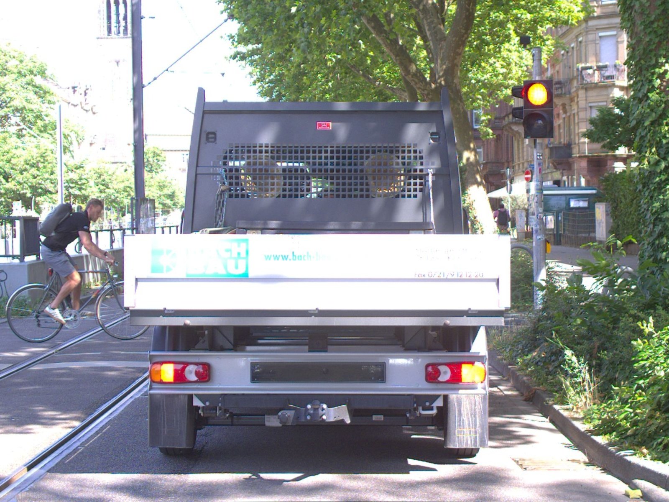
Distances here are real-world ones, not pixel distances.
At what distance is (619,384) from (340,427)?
2.85 m

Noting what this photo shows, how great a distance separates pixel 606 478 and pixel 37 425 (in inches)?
167

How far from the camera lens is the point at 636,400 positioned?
889cm

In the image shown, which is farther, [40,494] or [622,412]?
[622,412]

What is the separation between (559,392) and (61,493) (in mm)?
4619

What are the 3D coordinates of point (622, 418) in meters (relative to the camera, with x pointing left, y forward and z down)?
(-1.86, 9.24, 1.07)

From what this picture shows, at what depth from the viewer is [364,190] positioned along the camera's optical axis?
10.1m

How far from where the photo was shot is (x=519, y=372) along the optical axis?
13.0m

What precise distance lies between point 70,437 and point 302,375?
7.79ft

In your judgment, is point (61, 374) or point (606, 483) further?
point (61, 374)

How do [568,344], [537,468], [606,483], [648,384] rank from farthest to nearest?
[568,344]
[648,384]
[537,468]
[606,483]

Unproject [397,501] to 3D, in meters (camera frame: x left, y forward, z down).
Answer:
(-0.34, 7.71, 1.34)

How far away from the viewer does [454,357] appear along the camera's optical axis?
327 inches

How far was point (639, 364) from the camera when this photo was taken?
411 inches

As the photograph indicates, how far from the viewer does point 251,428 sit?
8926 millimetres

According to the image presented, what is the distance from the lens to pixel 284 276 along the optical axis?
7.71 m

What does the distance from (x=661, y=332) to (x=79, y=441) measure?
12.9 feet

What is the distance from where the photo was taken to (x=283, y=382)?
814 centimetres

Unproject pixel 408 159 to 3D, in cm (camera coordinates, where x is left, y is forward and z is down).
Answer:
(-52, 1009, -64)

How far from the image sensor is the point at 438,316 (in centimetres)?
766

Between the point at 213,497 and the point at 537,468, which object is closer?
the point at 213,497

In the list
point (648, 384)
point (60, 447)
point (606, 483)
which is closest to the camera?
point (606, 483)

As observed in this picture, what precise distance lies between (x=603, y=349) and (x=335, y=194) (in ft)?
9.61
